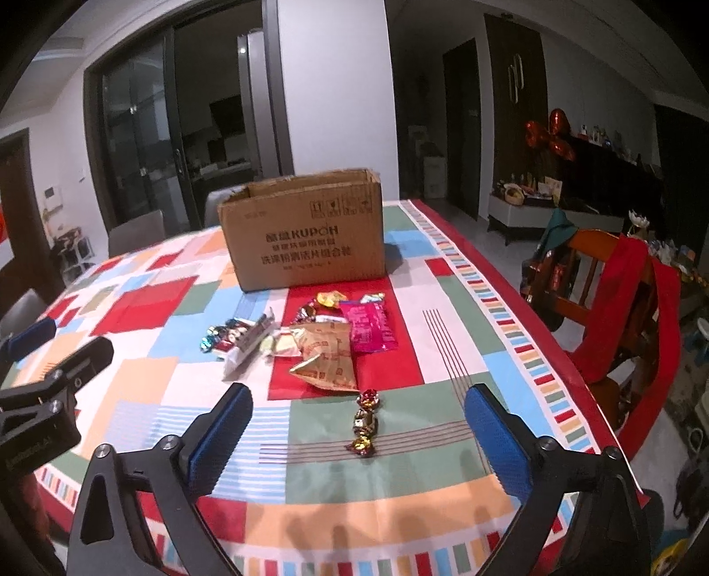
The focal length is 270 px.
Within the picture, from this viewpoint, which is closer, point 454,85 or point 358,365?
point 358,365

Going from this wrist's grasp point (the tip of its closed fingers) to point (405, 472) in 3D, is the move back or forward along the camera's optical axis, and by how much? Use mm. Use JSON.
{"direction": "forward", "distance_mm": 53}

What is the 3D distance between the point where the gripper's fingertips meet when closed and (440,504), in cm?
12.8

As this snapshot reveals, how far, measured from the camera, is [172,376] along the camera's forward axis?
0.905 feet

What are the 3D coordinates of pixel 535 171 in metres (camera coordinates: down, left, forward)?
(-1.310, -1.727, 2.022)

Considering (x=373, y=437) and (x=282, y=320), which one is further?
(x=282, y=320)

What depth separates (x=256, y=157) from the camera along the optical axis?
1.507 meters

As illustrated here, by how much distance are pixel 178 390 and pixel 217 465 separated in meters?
0.251

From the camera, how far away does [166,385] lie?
263mm

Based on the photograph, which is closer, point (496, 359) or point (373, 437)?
point (373, 437)

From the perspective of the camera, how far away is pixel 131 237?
0.790m

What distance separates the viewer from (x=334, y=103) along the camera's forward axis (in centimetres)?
116.7

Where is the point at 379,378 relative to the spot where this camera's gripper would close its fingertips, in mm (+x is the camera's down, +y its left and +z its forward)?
(35, -20, 135)

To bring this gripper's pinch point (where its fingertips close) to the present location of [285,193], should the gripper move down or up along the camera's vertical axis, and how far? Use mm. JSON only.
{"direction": "up", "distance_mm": 182}

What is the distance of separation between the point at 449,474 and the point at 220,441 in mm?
175

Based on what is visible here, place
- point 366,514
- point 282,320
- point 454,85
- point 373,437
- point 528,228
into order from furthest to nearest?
point 454,85 > point 528,228 > point 282,320 > point 373,437 > point 366,514

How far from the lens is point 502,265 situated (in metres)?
1.854

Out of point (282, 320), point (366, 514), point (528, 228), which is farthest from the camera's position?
point (528, 228)

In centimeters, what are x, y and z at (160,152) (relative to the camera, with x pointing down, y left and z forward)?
(-100.6, 130.0, 123.4)

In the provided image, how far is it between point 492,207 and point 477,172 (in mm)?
533

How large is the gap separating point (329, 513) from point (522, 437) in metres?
0.161

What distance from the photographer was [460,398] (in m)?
0.232

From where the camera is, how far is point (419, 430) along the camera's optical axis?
0.693 feet

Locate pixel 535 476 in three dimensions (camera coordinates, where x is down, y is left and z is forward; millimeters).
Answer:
(47, -49, 52)

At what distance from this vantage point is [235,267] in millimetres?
386

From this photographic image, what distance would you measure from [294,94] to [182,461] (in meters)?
1.602

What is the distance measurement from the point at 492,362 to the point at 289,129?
149.4 cm
